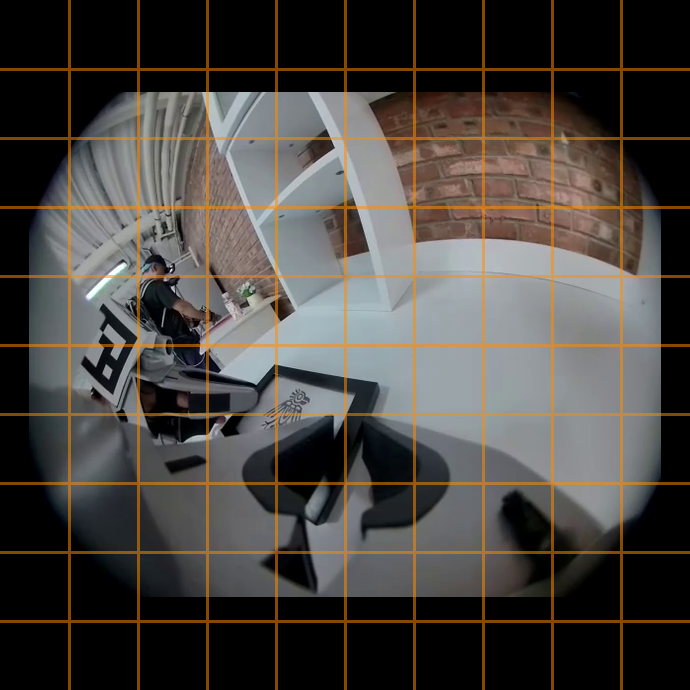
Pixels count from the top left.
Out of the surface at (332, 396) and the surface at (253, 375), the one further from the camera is the surface at (253, 375).
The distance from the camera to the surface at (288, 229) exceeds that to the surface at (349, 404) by 7.8 inches.
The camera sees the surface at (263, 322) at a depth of 34.8 inches.
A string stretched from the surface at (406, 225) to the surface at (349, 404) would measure 14.6 inches.
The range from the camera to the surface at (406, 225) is 10.6 inches.
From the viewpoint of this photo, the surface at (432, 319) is 7.7 inches away.
